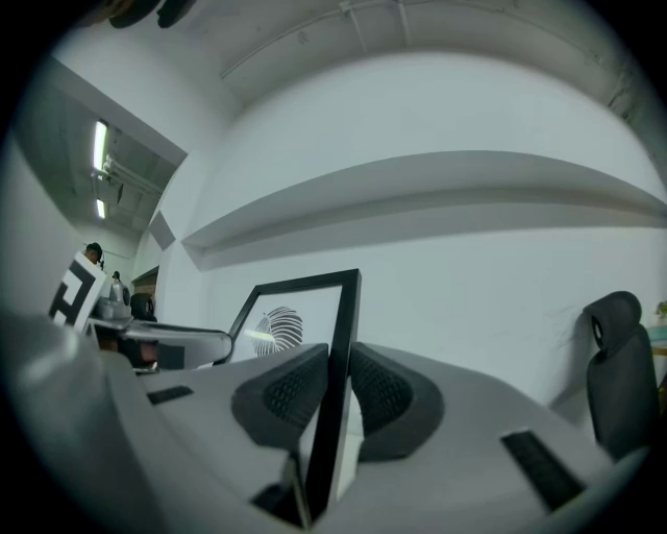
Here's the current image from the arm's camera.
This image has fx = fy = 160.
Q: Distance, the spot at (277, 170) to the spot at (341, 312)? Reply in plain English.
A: I'd say 21 inches.
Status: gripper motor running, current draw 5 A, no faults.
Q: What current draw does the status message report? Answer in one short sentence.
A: The reported current draw is 5 A.
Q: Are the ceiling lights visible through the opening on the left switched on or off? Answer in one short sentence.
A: The ceiling lights are switched on.
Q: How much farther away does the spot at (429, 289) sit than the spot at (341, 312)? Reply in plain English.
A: Estimated 10 inches.
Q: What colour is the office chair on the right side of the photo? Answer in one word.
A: Black
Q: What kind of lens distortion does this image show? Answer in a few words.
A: Fisheye, with curved lines
